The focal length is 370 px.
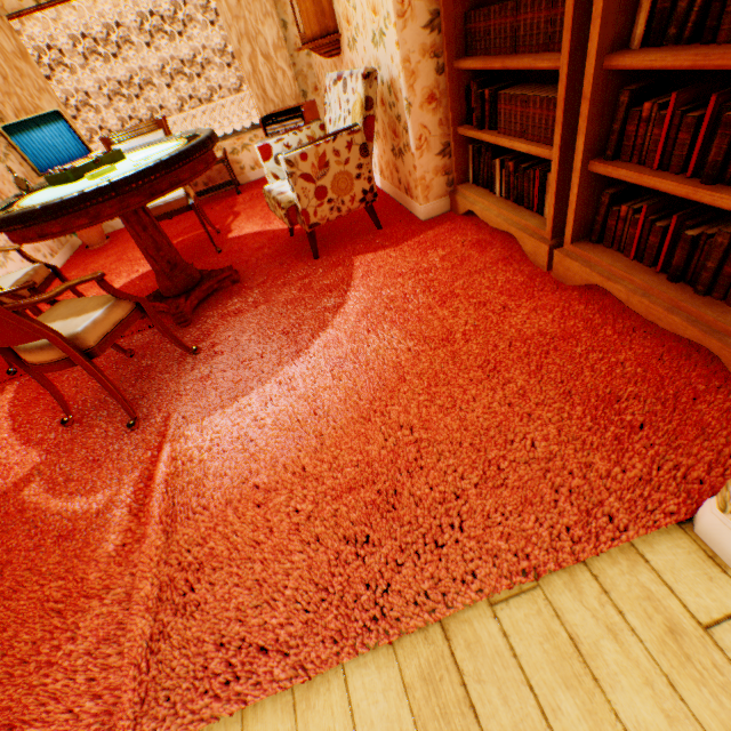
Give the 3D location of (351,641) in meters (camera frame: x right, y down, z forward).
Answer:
(-0.05, 0.90, 1.20)

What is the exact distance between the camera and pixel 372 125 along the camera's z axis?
9.43ft

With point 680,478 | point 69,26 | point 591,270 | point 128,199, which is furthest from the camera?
point 69,26

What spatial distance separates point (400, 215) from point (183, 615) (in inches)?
137

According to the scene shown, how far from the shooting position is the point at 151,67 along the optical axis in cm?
516

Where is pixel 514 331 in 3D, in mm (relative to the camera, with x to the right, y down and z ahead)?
(832, -188, 2041)

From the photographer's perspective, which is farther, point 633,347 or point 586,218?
point 586,218

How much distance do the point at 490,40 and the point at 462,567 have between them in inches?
116

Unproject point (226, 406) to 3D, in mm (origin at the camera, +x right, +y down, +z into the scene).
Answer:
(-831, 243, 2189)

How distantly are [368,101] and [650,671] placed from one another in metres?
3.43

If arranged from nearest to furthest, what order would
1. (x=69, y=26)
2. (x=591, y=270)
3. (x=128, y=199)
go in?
(x=591, y=270) → (x=128, y=199) → (x=69, y=26)

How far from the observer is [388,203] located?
3.91 meters

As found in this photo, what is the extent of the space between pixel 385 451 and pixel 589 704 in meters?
1.00

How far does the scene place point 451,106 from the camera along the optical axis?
275cm

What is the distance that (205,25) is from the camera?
507 centimetres

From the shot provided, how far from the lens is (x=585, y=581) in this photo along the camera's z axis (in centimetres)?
118

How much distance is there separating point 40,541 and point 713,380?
3.19 m

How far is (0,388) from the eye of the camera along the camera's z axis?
9.84 ft

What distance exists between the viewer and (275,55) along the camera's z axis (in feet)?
17.0

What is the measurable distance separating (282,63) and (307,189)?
12.8 feet

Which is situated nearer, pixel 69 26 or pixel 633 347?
pixel 633 347

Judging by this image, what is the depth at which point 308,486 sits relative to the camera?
1.65 meters

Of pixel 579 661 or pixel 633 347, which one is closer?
pixel 579 661
